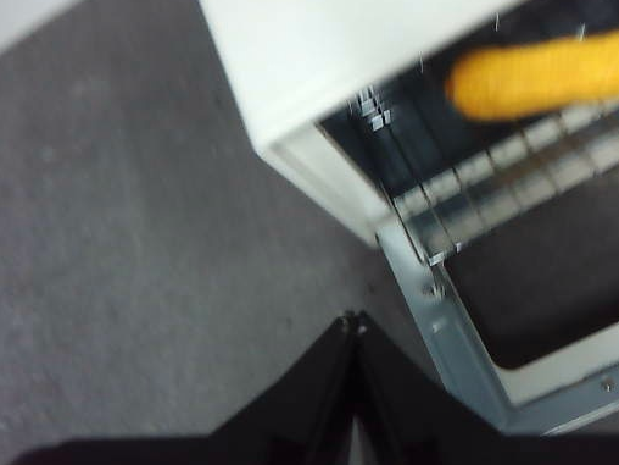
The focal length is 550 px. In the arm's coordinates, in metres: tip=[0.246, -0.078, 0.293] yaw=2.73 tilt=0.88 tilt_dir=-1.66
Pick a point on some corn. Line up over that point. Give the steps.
Corn: at (570, 71)
Where the gripper would land: (515, 444)
Gap right in the image ≈ 0.068 m
Gap up in the image ≈ 0.171 m
Image right, in the arm's axes = (cos(yaw), sin(yaw)) = (cos(2.73), sin(2.73)) = (-0.916, 0.400)
Image up, in the arm's axes = (-sin(yaw), cos(yaw)) = (-0.400, -0.916)
Move = gap right * image right + gap up * image up = 0.068 * (-0.916, 0.400) + 0.171 * (-0.400, -0.916) = (-0.131, -0.129) m
Goal = tip + move = (0.246, -0.078) + (-0.131, -0.129) = (0.115, -0.207) m
Distance to move = sqrt((-0.131)^2 + (-0.129)^2) = 0.184 m
Lined up before moving (within 0.02 m)? 0.184 >= 0.02, so no
